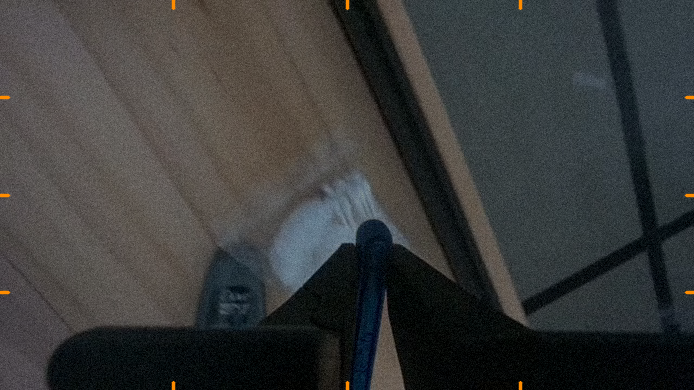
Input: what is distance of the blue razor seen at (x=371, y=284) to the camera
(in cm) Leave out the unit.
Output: 10.3
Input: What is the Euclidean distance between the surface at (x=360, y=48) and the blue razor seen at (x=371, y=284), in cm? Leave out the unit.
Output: 14.4
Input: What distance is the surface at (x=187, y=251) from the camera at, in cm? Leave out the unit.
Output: 21.9
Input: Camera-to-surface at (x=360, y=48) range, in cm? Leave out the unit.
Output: 19.7
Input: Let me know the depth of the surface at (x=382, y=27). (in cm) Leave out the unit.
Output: 19.0
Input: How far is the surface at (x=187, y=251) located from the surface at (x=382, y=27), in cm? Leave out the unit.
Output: 17.6
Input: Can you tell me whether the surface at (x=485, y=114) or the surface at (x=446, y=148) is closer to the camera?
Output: surface at (x=446, y=148)
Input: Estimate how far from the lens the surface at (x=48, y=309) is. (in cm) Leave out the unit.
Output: 21.2
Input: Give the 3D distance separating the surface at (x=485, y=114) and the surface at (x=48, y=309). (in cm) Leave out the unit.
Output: 118.3
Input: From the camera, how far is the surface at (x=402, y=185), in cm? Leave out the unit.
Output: 23.5
